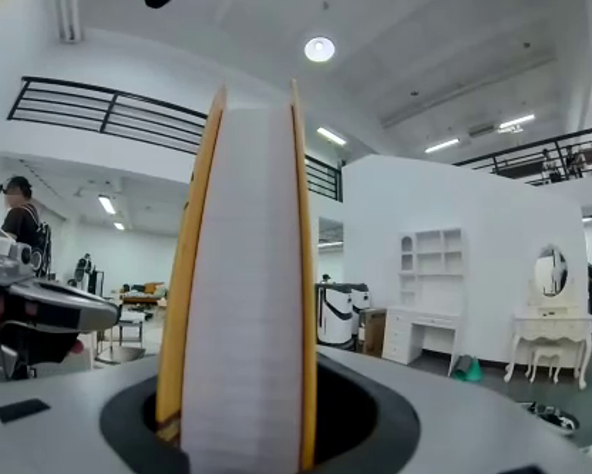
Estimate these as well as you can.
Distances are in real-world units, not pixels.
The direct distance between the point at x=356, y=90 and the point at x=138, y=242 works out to 8.03 metres.
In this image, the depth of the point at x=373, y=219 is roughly 3.90 metres.
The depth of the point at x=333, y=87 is 5.03 metres.
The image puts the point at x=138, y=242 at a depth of 5.92 metres.
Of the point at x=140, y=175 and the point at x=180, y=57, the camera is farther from the point at x=180, y=57.
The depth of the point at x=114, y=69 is 2.11 metres.
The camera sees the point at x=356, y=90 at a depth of 5.15 metres.
